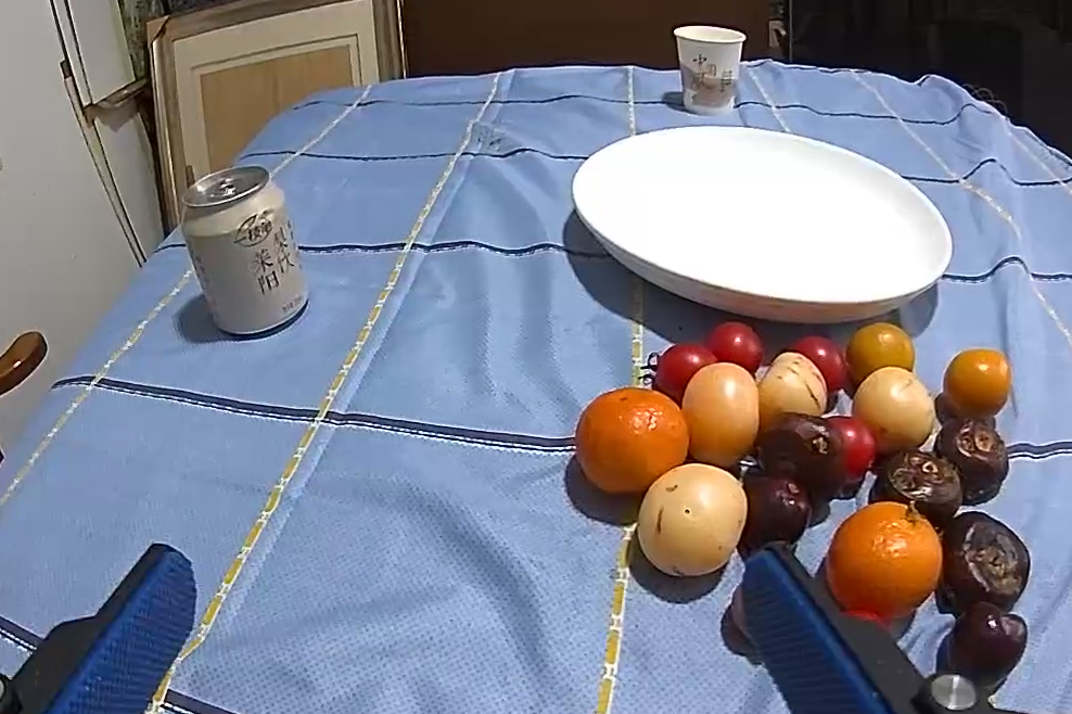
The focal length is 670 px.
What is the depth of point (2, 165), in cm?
110.0
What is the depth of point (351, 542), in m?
0.271
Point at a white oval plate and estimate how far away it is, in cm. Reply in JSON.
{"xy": [775, 226], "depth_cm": 42.1}
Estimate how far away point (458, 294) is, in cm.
40.5
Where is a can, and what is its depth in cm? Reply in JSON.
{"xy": [238, 230], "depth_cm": 35.3}
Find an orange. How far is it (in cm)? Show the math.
Pixel: (629, 441)
Edge pixels: (575, 440), (688, 440)
Apparent span = 688 - 575 = 113 px
Physical span: about 4.6 cm
Distance from the camera = focal length * physical span / apparent span = 670 * 4.6 / 113 = 27.3 cm
